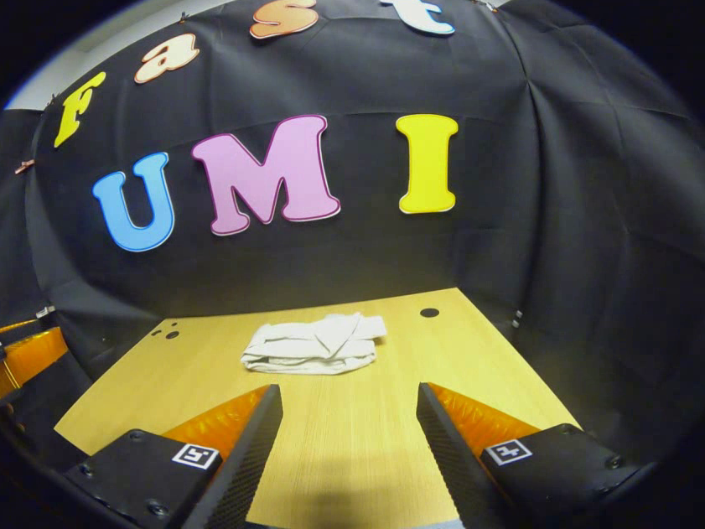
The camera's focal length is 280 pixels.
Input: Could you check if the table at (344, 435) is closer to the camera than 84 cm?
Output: yes
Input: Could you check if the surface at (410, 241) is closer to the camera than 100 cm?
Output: yes
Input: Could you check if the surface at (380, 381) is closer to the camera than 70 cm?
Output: yes
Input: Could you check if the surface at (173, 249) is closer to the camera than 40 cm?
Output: no
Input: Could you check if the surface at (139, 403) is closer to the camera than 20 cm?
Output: no
